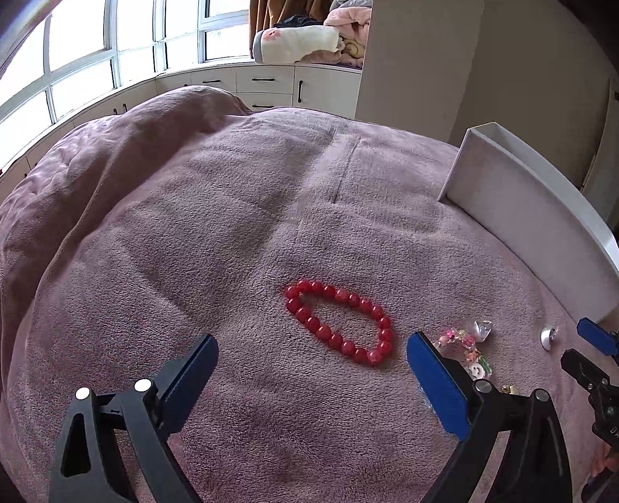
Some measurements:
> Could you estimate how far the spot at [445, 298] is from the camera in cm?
17.4cm.
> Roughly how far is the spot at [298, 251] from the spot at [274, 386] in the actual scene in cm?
10.4cm.
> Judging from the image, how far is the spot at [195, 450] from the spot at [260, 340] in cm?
8.2cm.
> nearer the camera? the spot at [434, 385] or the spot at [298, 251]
The spot at [434, 385].
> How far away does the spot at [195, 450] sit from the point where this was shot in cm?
9.0cm.
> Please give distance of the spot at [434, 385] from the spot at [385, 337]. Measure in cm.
7.5cm.
